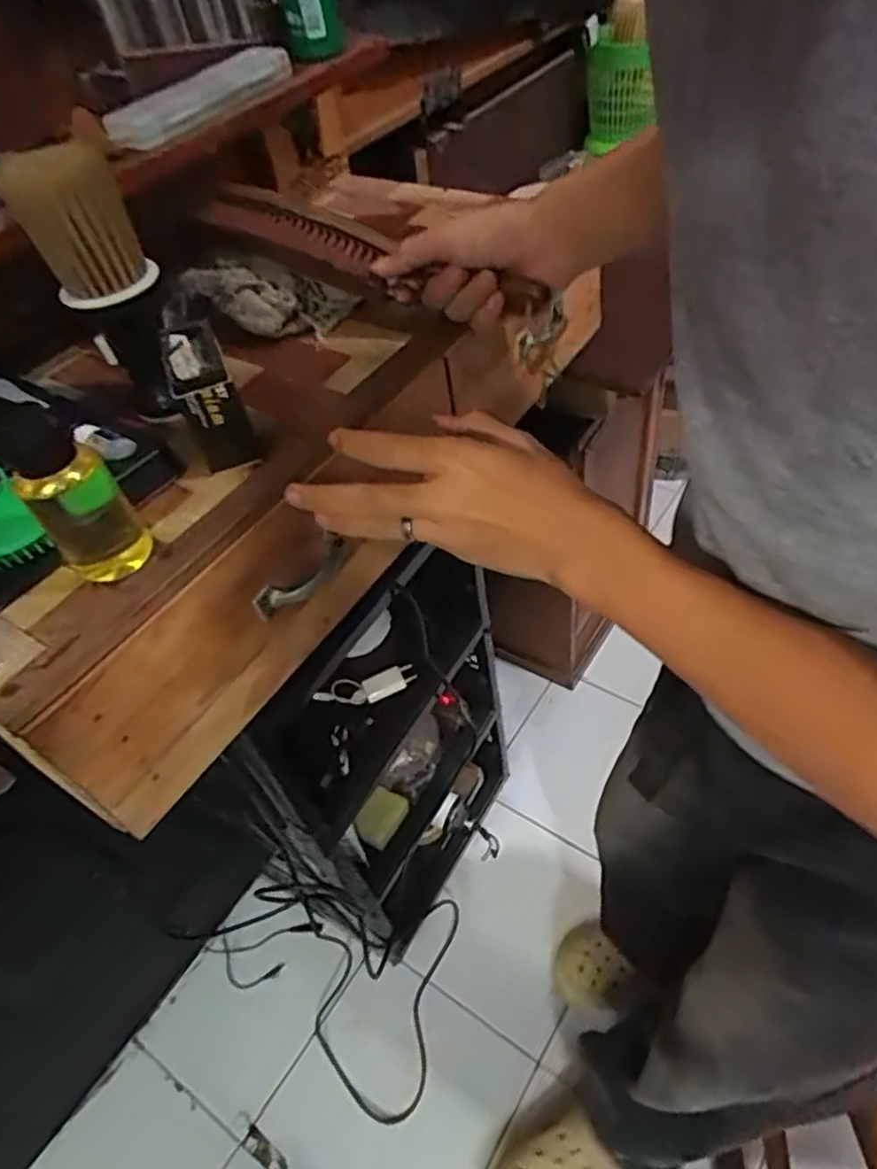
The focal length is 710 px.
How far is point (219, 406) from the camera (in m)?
0.395
